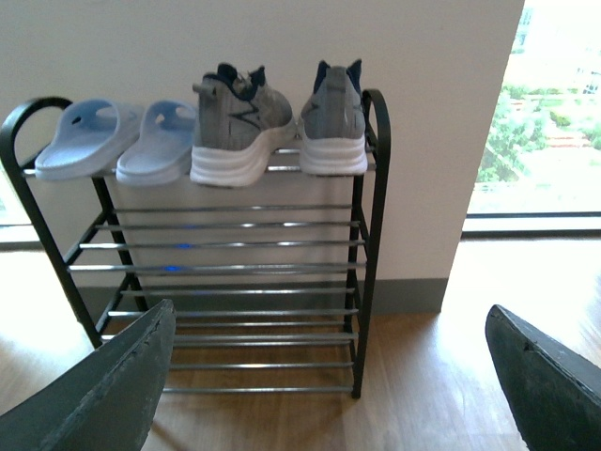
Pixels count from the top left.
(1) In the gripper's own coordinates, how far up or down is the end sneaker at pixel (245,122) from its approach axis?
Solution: 3.6 cm down
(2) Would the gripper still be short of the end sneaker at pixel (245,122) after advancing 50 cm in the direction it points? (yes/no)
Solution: no
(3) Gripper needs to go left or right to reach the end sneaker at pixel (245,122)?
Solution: left
